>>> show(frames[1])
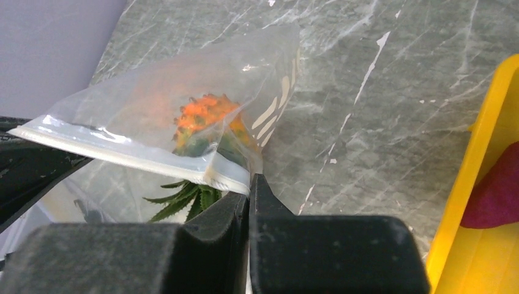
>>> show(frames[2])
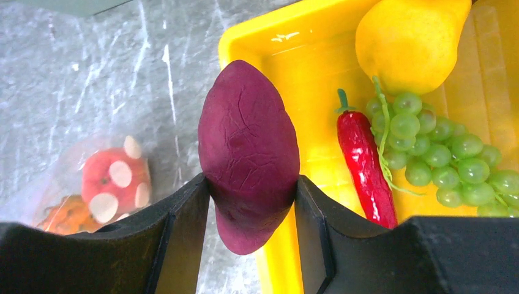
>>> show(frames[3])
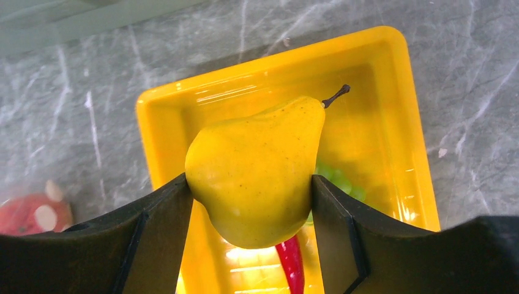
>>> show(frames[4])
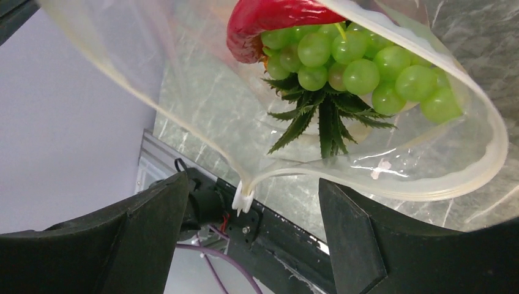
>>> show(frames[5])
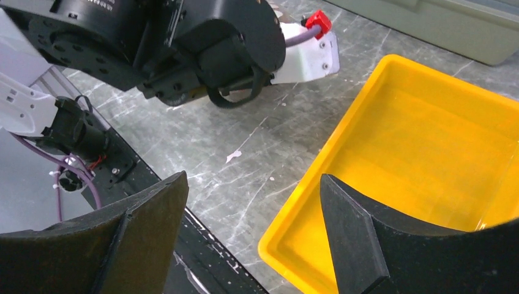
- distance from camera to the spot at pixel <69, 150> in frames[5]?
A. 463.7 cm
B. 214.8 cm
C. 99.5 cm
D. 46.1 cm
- D. 46.1 cm
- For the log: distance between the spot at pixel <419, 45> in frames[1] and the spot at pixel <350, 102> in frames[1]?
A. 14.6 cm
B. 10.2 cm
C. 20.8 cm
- B. 10.2 cm
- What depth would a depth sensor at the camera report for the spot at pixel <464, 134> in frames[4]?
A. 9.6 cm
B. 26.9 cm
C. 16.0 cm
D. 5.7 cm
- B. 26.9 cm
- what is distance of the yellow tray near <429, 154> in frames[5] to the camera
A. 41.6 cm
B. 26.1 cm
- A. 41.6 cm
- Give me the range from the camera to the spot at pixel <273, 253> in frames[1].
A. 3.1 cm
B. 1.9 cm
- A. 3.1 cm
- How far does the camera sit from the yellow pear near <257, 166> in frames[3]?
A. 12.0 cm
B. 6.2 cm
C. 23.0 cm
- A. 12.0 cm
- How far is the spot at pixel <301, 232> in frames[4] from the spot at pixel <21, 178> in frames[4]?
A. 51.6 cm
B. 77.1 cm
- A. 51.6 cm
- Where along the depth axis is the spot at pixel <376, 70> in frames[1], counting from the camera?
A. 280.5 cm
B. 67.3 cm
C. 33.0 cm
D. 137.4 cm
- C. 33.0 cm
